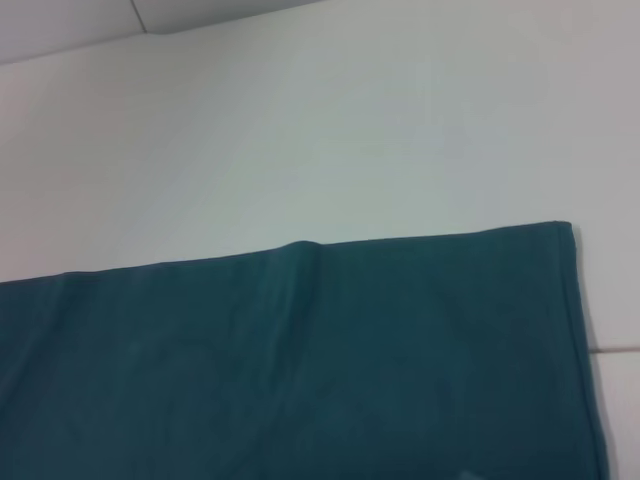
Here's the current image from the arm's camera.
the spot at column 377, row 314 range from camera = 14.3in
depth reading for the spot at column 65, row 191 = 23.2in
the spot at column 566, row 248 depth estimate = 14.5in
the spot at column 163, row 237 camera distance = 19.0in
